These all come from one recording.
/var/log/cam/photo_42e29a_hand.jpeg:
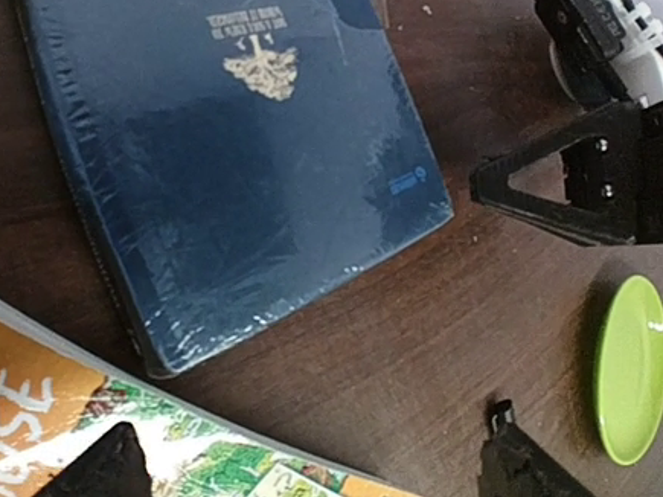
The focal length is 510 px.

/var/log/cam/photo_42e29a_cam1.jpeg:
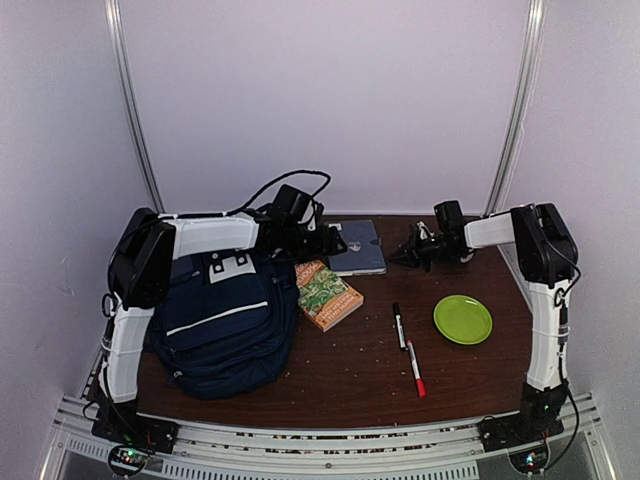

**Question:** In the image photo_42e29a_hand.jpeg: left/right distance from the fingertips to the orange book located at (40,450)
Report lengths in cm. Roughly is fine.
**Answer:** For the orange book located at (40,450): 8 centimetres left.

